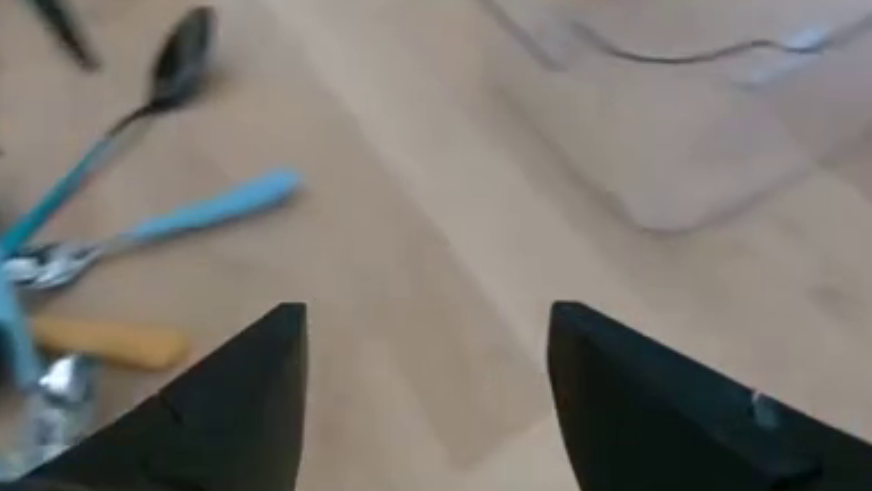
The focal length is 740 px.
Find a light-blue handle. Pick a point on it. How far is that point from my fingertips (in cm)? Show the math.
Where the fingertips would meet: at (425, 328), depth: about 10.9 cm
Light-blue handle: at (264, 192), depth: about 35.4 cm
Ahead = object depth - fingertip depth = 35.4 - 10.9 = 24.5 cm
Right of the fingertips: about -5.4 cm
Down from the fingertips: about -2.4 cm
Total distance = sqrt(ahead^2 + right^2 + down^2) = sqrt(24.5^2 + (-5.4)^2 + (-2.4)^2) = 25.2 cm
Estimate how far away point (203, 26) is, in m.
0.42
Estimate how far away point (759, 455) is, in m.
0.06
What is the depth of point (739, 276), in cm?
27.6
